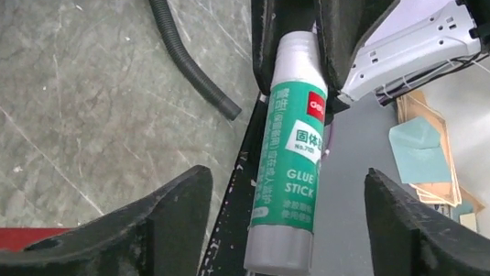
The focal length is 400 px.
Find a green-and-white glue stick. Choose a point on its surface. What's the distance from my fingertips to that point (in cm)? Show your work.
Where the fingertips would meet: at (287, 174), depth ≈ 14.9 cm
Green-and-white glue stick: at (279, 248), depth ≈ 10.7 cm
Ahead = object depth − fingertip depth = 10.7 − 14.9 = -4.2 cm
Right of the fingertips ≈ 0.0 cm
Down from the fingertips ≈ 1.5 cm
Distance = √(ahead² + right² + down²) = √((-4.2)² + 0.0² + 1.5²) = 4.5 cm
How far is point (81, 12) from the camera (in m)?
0.51
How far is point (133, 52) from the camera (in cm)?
53.5
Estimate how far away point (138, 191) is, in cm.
46.7
